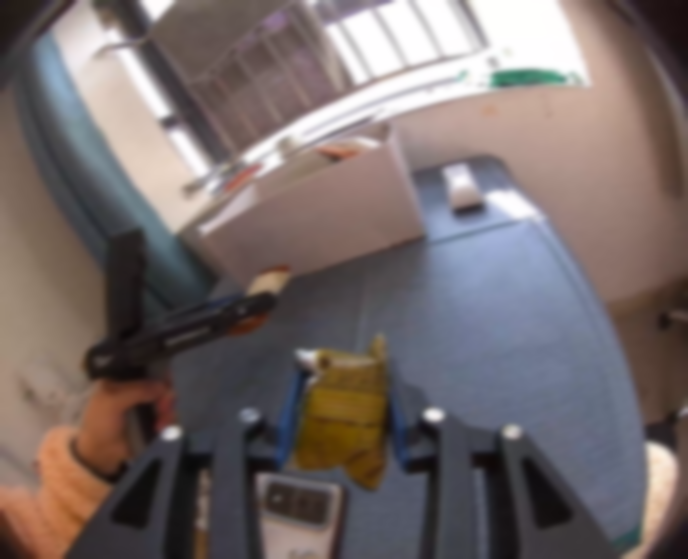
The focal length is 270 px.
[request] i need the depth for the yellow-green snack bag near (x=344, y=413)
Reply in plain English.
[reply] The distance between the camera and the yellow-green snack bag near (x=344, y=413) comes out to 3.2 inches.
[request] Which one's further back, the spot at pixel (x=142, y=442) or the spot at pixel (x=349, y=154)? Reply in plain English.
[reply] Of the spot at pixel (x=142, y=442) and the spot at pixel (x=349, y=154), the camera is farther from the spot at pixel (x=349, y=154).
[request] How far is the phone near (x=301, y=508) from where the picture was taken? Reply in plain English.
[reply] The range from the camera to the phone near (x=301, y=508) is 5.3 inches.
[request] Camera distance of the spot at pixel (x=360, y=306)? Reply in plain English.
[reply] The distance between the camera and the spot at pixel (x=360, y=306) comes out to 10.5 inches.
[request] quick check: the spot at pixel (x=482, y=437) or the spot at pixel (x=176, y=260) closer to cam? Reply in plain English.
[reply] The spot at pixel (x=482, y=437) and the spot at pixel (x=176, y=260) differ in depth, and the closer of them is the spot at pixel (x=482, y=437).
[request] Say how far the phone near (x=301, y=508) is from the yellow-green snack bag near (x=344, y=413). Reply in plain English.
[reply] The vector from the phone near (x=301, y=508) to the yellow-green snack bag near (x=344, y=413) has a length of 4.6 inches.
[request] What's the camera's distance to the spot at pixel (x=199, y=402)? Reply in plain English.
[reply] The spot at pixel (x=199, y=402) lies at roughly 10.9 inches from the camera.
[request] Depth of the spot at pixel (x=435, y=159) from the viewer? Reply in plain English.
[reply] The depth of the spot at pixel (x=435, y=159) is 17.2 inches.
